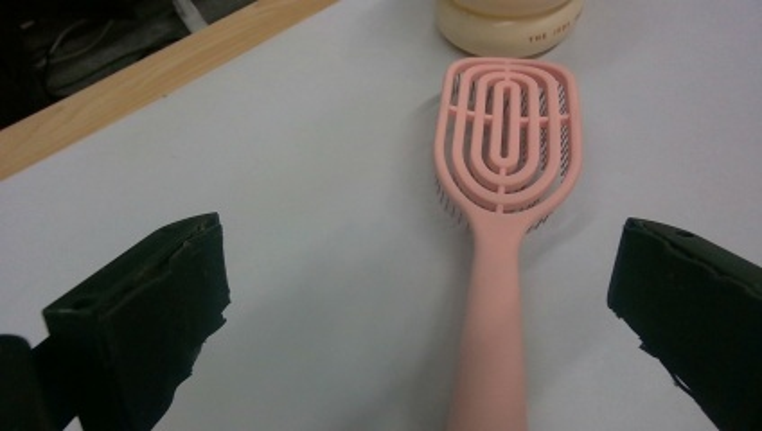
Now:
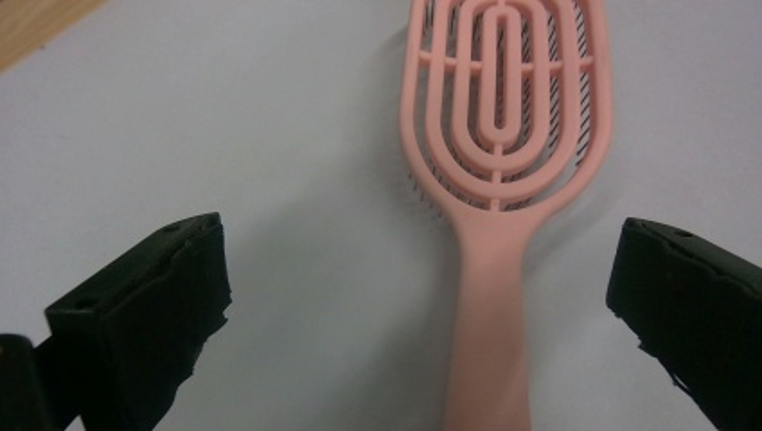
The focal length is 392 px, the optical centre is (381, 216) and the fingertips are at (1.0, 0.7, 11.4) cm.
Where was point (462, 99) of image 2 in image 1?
[478, 138]
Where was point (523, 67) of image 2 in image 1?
[521, 120]
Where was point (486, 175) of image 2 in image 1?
[493, 189]
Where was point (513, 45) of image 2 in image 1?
[514, 106]
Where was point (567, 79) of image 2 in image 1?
[551, 129]
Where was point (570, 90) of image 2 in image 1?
[554, 136]
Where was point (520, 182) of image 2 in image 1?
[518, 193]
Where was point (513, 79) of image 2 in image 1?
[514, 127]
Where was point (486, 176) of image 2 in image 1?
[493, 190]
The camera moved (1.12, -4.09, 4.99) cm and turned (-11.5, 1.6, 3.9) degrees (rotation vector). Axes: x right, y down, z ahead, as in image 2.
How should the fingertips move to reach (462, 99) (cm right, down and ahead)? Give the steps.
Match in image 1: (478, 138)
Lens distortion: small
Corrected for the turn = (478, 138) rotated by (11.5, -1.6, -3.9) degrees = (464, 46)
Shift in y = 46 - 99 = -53 px
Pixels from centre = 46 - 216 = -170 px
Depth = (focal length × move down - pixels from centre × move ahead) / shift = (392 × (-4.09) - (-170) × 4.99) / (-53) = (-1603.28 - (-848.3)) / (-53) = -754.98 / (-53) = 14.2 cm
Right of the camera = (x - centre x) × depth / focal length = (462 - 381) × 14.2 / 392 = 2.9 cm
Down from the camera = (y - centre y) × depth / focal length = (99 - 216) × 14.2 / 392 = -4.2 cm
Offset = (right, down, depth) - fingertips = (2.9, -4.2, 14.2) - (1.0, 0.7, 11.4) = (1.9, -4.9, 2.8) cm
Is that point where the fingertips would close? no
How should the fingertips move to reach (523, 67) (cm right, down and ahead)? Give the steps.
Match in image 1: (521, 120)
Lens distortion: small
Corrected for the turn = (521, 120) rotated by (11.5, -1.6, -3.9) degrees = (509, 23)
Shift in y = 23 - 67 = -44 px
Pixels from centre = 23 - 216 = -193 px
Depth = (focal length × move down - pixels from centre × move ahead) / shift = (392 × (-4.09) - (-193) × 4.99) / (-44) = (-1603.28 - (-963.07)) / (-44) = -640.21 / (-44) = 14.6 cm
Right of the camera = (x - centre x) × depth / focal length = (523 - 381) × 14.6 / 392 = 5.3 cm
Down from the camera = (y - centre y) × depth / focal length = (67 - 216) × 14.6 / 392 = -5.5 cm
Offset = (right, down, depth) - fingertips = (5.3, -5.5, 14.6) - (1.0, 0.7, 11.4) = (4.3, -6.2, 3.2) cm
Is that point where the fingertips would close? no
